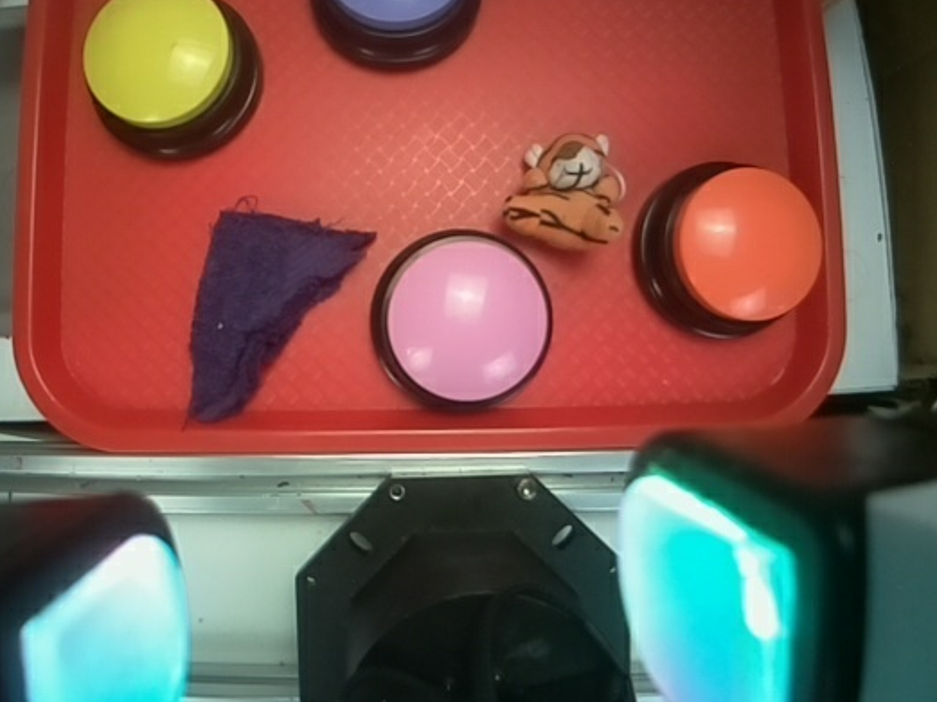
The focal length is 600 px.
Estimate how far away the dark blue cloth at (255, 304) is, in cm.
27.9
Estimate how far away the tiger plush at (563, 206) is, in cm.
27.4
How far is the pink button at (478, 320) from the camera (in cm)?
26.6
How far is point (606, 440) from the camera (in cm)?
27.8
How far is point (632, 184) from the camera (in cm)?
29.6
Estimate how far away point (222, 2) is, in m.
0.28
